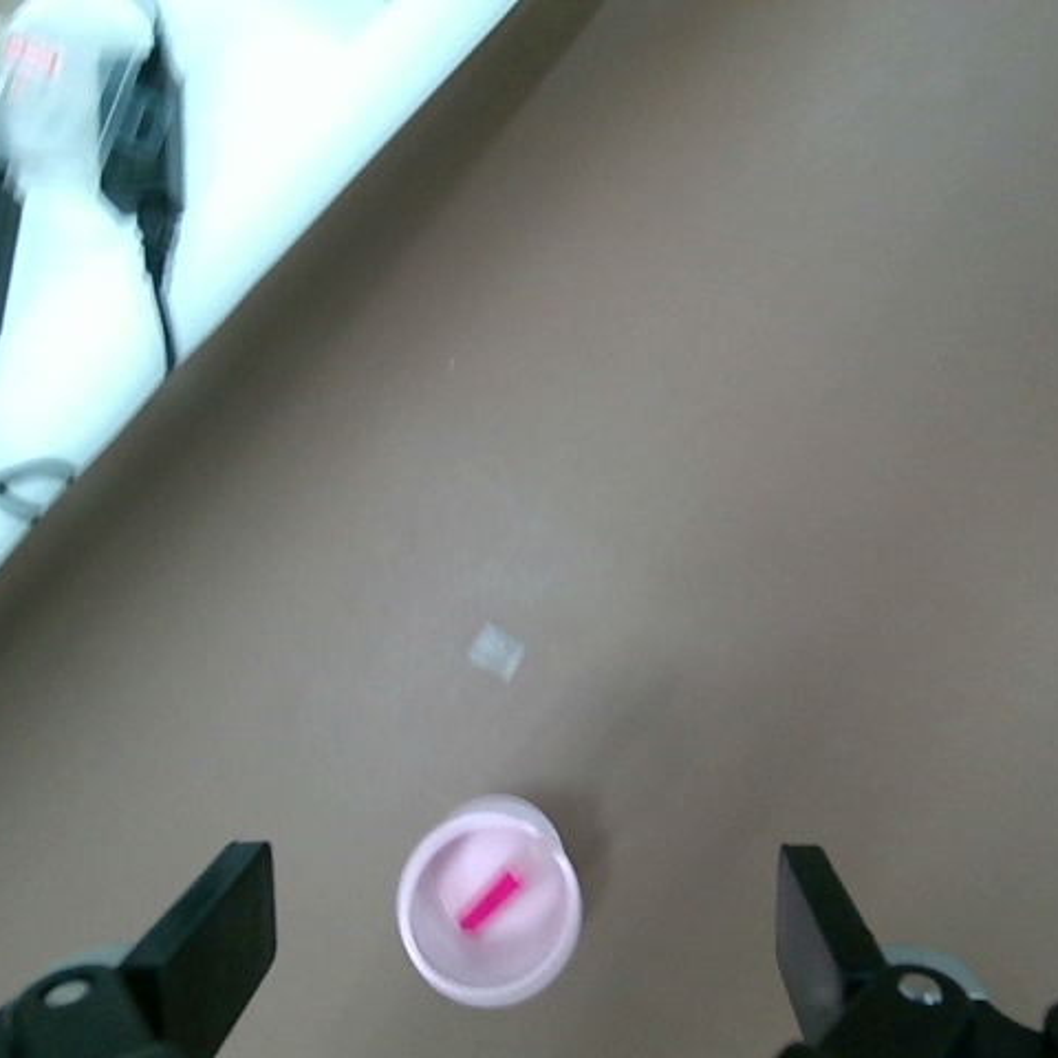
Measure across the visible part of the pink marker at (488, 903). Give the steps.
Real size ≈ 4.1 cm
Edge pixels: (462, 930), (514, 878)
Size in the image = √((514 − 462)² + (930 − 878)²) = 74 px
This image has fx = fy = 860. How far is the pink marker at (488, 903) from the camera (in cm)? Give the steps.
Distance from the camera = focal length × real size ÷ size in the image = 860 × 4.1 ÷ 74 = 47.6 cm
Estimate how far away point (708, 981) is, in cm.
51.6
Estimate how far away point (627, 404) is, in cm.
58.1
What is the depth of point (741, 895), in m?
0.526
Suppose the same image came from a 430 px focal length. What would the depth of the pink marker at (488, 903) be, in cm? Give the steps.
Distance from the camera = focal length × real size ÷ size in the image = 430 × 4.1 ÷ 74 = 23.8 cm
